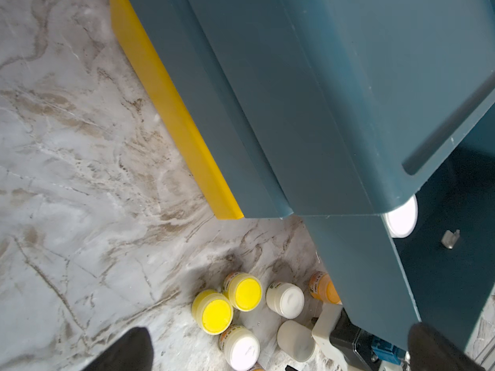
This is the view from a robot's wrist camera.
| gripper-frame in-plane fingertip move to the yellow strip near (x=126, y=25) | Left: 123 mm, up: 102 mm |
